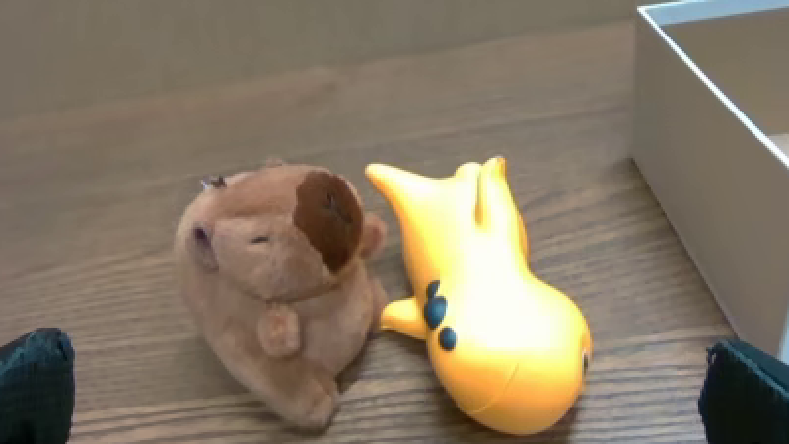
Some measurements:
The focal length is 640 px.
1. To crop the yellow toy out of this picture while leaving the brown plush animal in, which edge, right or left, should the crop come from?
right
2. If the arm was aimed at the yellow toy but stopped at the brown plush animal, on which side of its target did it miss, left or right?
left
